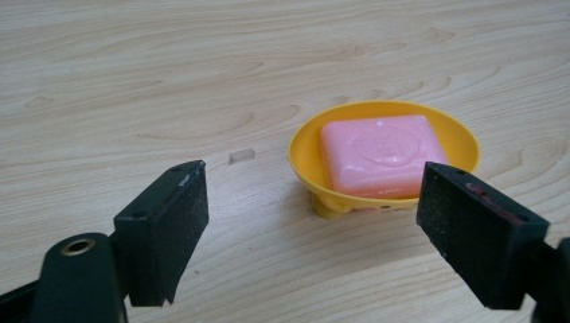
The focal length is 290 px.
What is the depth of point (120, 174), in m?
0.224
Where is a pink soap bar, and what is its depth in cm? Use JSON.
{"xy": [378, 150], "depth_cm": 18.5}
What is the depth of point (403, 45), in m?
0.324
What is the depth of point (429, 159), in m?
0.182
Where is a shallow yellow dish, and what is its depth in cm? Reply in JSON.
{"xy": [334, 203], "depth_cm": 18.1}
